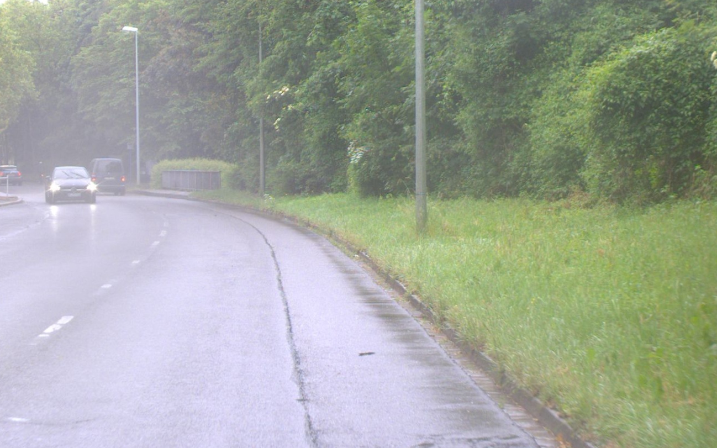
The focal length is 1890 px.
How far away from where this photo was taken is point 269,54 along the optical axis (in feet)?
219

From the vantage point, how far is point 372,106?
49872 mm

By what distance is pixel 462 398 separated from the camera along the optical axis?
12608 millimetres

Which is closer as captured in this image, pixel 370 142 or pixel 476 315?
pixel 476 315

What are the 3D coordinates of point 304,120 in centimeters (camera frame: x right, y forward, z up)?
(-192, 6642, 363)

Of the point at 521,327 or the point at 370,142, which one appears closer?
the point at 521,327

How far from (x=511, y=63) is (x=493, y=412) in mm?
29421

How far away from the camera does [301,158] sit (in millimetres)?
64814

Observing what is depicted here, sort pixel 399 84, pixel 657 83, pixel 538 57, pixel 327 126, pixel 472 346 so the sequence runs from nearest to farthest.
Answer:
pixel 472 346, pixel 657 83, pixel 538 57, pixel 399 84, pixel 327 126

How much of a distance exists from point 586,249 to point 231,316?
16.4ft

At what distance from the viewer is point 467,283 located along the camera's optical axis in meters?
19.4

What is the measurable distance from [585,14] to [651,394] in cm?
3065

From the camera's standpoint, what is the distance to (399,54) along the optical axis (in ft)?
161

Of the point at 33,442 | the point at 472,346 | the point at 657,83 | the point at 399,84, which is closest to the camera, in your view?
the point at 33,442

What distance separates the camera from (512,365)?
43.4ft

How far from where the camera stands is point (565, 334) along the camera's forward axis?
43.0ft

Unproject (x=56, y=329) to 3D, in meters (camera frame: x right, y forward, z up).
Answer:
(-2.70, 16.89, -0.94)

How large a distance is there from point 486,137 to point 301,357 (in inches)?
1168

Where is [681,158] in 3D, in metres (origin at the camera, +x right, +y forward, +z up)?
(4.93, 29.06, 0.99)

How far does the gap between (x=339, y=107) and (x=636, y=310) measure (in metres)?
46.5

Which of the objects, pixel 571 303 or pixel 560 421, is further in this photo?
pixel 571 303

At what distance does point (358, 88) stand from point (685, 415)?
131 ft

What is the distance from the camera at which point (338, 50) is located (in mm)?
60989
